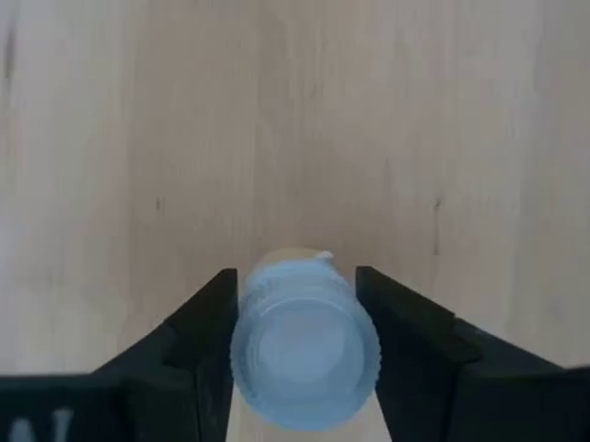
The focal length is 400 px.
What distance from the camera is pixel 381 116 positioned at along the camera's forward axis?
5.66 inches

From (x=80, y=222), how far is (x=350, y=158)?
0.354 feet

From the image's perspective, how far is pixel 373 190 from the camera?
0.146 metres

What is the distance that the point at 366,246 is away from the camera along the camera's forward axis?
14.8cm

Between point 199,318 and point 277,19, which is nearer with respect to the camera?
point 199,318

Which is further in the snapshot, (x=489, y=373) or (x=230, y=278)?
(x=230, y=278)

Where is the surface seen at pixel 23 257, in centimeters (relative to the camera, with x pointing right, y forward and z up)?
(-11.1, 15.4, -1.5)

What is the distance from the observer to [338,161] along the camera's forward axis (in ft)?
0.478

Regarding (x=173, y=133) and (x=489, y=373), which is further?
(x=173, y=133)

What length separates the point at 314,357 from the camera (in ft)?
0.280

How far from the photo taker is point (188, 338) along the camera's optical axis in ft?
0.214

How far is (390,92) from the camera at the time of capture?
14.3cm

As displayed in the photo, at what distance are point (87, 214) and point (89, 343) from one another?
0.053 meters

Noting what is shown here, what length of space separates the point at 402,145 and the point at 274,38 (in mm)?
60

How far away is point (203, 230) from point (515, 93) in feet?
0.395

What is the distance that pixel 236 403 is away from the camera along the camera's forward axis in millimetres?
155

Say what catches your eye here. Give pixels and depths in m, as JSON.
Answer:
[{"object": "whitish bottle", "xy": [304, 334], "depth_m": 0.085}]

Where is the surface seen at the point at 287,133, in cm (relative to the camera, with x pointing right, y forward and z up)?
(-0.3, 14.6, 3.2)
